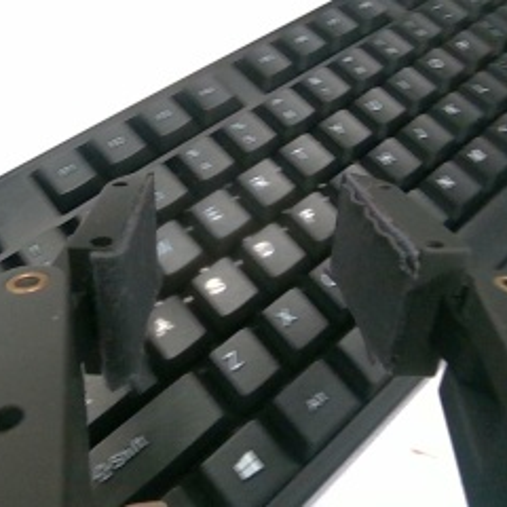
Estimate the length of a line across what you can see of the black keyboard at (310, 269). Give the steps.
Real span ≈ 13.1 cm
Edges: (203, 68), (388, 414)
Apparent span = √((388 − 203)² + (414 − 68)²) = 392 px
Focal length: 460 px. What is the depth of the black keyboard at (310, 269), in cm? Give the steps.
Depth = focal length × real span ÷ apparent span = 460 × 13.1 ÷ 392 = 15.4 cm
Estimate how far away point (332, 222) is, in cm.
14.1
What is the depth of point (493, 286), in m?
0.07
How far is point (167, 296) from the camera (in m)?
0.13
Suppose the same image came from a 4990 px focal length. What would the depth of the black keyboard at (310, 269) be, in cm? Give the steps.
Depth = focal length × real span ÷ apparent span = 4990 × 13.1 ÷ 392 = 166.8 cm
